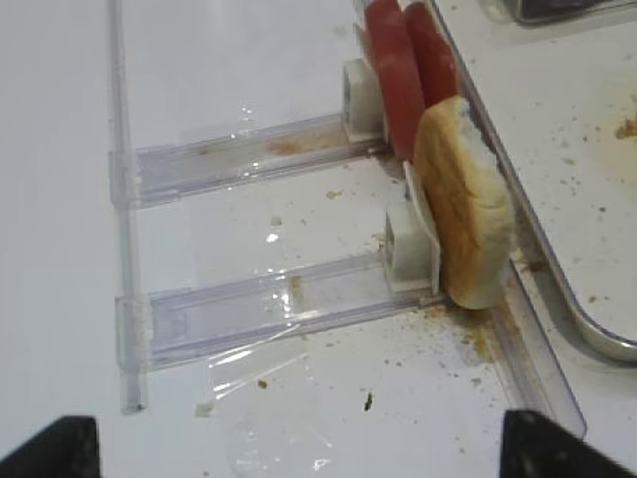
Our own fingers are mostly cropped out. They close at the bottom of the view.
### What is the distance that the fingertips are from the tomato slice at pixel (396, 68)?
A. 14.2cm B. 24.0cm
B. 24.0cm

